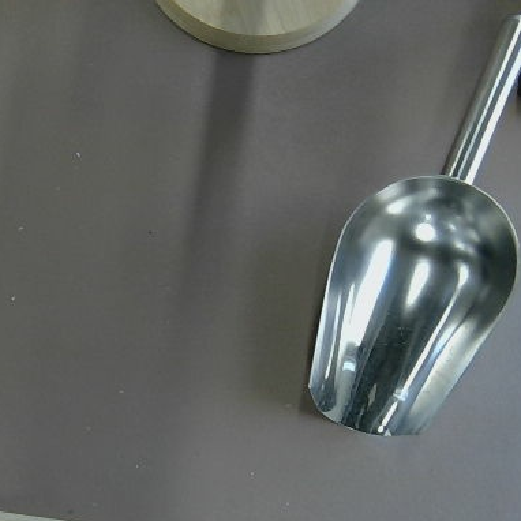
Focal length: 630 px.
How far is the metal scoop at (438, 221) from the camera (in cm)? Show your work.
Actual size ≈ 8.2 cm
Edges: (371, 195), (517, 253)
Apparent size = sqrt((517 - 371)^2 + (253 - 195)^2) = 157 px
Distance = focal length * actual size / apparent size = 630 * 8.2 / 157 = 32.9 cm
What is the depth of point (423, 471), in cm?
36.6
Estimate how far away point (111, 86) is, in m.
0.39
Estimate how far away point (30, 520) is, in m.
0.35
